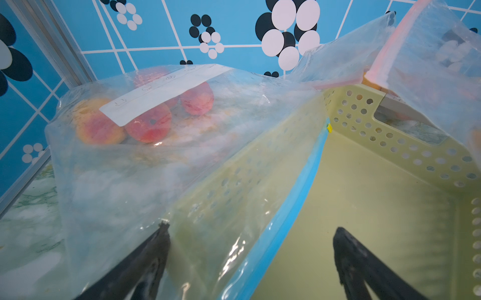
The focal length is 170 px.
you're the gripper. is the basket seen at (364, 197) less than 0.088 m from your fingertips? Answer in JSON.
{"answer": false}
